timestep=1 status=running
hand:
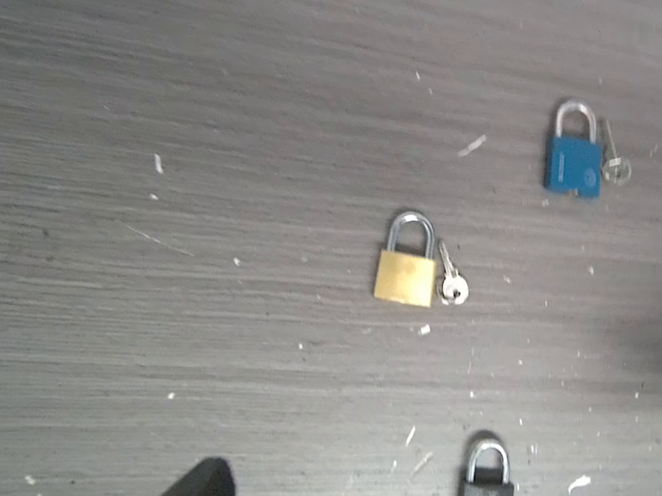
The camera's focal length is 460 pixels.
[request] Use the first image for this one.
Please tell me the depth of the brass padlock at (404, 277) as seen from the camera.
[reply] ~273 millimeters.
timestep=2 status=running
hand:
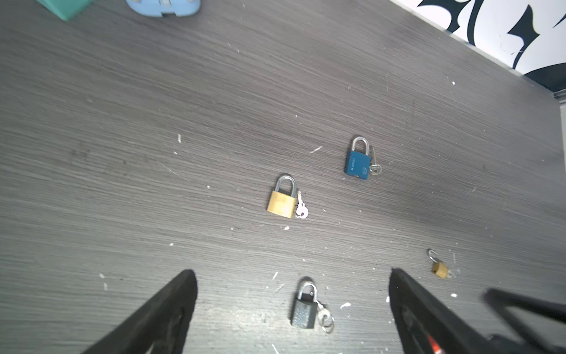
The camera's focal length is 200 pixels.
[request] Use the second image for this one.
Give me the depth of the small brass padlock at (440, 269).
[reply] ~330 millimeters.
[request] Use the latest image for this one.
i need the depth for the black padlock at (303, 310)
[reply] ~255 millimeters.
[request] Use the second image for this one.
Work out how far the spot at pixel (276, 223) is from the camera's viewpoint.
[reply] ~272 millimeters.
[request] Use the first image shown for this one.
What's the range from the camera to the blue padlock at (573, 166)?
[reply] ~273 millimeters.
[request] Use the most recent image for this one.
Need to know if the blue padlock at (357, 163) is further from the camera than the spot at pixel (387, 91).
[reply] Nope.
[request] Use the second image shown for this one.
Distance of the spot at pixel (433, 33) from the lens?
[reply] ~433 millimeters.
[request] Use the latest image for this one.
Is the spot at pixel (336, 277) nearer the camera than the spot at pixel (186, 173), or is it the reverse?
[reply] The spot at pixel (186, 173).
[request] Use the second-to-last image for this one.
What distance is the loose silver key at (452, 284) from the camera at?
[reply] ~277 millimeters.
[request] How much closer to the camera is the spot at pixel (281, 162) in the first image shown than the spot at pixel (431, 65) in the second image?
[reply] 123 millimeters.
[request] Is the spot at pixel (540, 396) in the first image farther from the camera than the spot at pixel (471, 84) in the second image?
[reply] Nope.
